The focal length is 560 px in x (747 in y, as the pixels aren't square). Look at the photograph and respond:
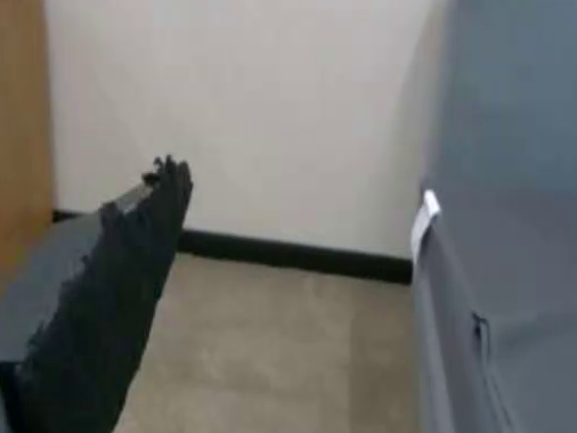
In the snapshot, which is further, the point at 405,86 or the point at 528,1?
the point at 405,86

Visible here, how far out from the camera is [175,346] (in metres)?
1.069

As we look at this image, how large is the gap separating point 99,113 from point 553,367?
1020mm

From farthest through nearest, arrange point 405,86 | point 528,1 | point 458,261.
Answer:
point 405,86
point 528,1
point 458,261

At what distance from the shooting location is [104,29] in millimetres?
1205

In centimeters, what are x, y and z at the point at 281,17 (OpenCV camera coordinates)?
(-1.0, -30.9, 114.8)

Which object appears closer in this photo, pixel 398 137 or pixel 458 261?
pixel 458 261

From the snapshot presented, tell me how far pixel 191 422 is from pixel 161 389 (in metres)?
0.084

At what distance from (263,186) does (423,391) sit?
0.574 metres

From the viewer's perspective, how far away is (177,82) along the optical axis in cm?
121.3

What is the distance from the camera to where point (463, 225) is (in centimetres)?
78.7

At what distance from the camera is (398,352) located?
1.088m

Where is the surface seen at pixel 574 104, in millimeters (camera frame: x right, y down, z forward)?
(526, -155, 949)

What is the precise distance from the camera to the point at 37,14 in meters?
1.179

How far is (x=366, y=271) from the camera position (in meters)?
1.271

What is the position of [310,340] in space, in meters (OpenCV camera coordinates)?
(0.049, 0.181, 1.104)

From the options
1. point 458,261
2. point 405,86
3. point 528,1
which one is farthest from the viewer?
point 405,86

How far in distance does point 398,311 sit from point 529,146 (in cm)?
39.2

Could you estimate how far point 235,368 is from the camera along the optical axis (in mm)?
1033

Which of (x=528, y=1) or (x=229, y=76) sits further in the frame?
(x=229, y=76)

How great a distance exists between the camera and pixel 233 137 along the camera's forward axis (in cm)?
122.9

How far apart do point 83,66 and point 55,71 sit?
62mm

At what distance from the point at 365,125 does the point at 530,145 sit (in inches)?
13.91
